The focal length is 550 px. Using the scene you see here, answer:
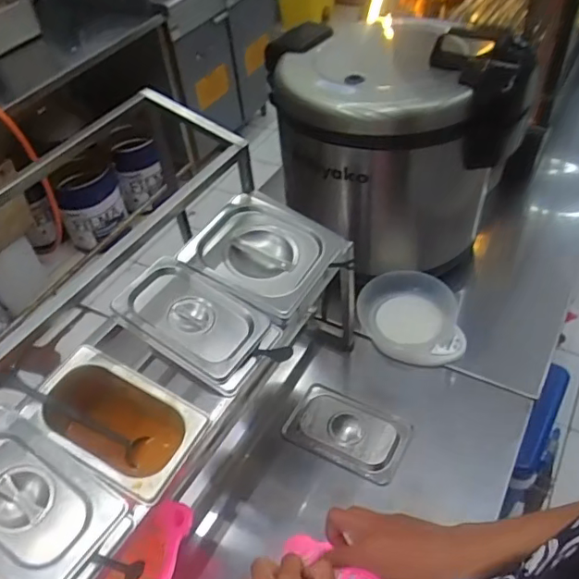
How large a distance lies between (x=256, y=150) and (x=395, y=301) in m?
2.025

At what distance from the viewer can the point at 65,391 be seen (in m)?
0.673

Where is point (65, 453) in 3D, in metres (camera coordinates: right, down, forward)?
(-0.225, 0.164, 0.555)

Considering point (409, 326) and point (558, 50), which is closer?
point (409, 326)

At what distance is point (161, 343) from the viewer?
63.9 cm

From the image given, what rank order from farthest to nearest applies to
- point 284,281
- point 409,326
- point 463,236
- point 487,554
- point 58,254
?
point 58,254
point 463,236
point 409,326
point 284,281
point 487,554

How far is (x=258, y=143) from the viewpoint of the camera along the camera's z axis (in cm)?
282.5

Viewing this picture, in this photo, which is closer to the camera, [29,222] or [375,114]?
[375,114]

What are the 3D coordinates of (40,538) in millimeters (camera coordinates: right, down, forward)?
(-229, 229, 510)

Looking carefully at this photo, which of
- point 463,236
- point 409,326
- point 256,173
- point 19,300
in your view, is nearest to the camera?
point 409,326

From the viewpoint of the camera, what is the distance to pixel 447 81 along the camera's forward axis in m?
0.773

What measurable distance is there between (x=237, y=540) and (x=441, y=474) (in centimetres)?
38.4

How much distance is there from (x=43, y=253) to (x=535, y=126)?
80.32 inches

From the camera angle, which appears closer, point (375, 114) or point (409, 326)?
point (375, 114)

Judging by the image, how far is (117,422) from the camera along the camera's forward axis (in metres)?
0.689

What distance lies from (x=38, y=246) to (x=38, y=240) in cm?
7.4

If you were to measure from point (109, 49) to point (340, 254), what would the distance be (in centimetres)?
178.9

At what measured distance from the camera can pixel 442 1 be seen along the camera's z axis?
1.116 metres

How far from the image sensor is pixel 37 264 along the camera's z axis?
7.628ft

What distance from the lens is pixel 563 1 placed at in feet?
3.115

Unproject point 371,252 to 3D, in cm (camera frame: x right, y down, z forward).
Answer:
(15.8, -7.1, 107.0)

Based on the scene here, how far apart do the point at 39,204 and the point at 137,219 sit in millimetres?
427

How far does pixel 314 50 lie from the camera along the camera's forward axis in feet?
3.035
